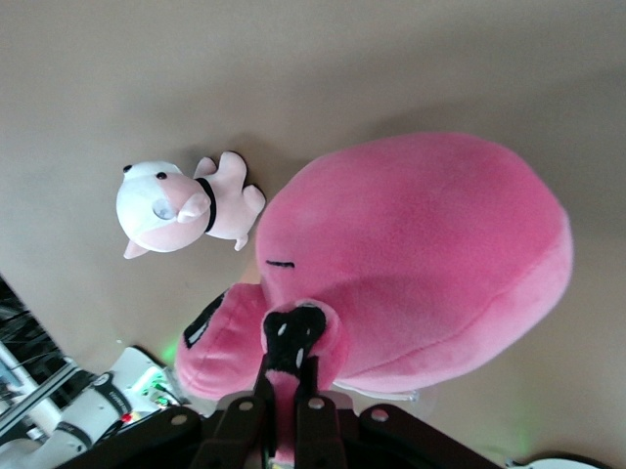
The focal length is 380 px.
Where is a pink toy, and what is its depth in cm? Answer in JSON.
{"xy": [166, 207], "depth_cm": 42.2}
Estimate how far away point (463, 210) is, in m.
0.188
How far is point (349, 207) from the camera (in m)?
0.196
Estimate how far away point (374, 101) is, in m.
0.398
